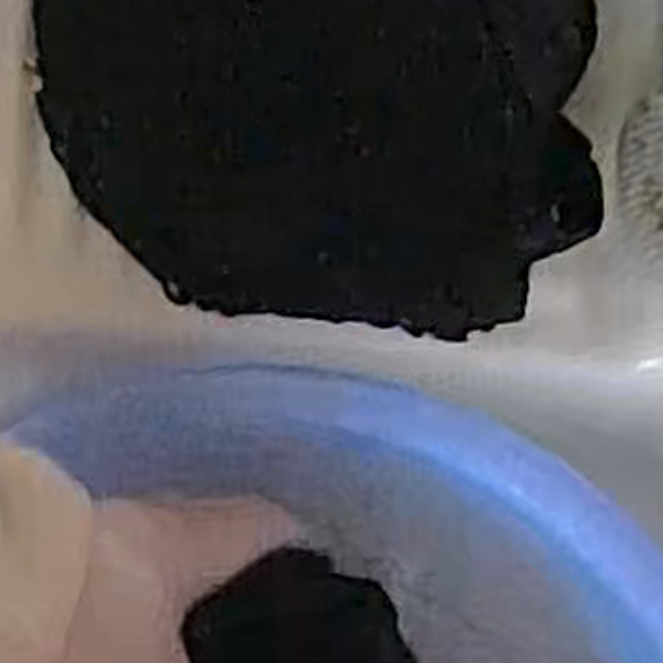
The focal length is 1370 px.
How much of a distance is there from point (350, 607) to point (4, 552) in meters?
0.150

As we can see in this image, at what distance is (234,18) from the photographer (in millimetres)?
450

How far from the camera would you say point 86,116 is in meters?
0.444

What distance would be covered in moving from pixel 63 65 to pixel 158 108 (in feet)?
0.109

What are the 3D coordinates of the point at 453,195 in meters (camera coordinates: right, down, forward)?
(0.041, -0.046, 0.465)

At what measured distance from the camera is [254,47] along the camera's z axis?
453 millimetres

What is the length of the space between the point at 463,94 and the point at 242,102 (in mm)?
74

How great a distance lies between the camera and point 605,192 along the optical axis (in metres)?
0.480

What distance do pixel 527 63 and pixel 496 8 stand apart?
21 mm

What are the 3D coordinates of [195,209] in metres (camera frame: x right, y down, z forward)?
(-0.045, -0.040, 0.451)

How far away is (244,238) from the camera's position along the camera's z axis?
1.488 ft

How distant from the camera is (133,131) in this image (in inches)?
17.59

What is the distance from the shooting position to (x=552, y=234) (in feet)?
1.549

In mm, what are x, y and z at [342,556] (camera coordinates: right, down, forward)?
(4, 84, 509)

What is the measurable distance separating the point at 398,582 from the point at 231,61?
0.653 feet

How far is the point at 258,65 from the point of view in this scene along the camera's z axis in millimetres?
454

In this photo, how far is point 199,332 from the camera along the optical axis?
450mm
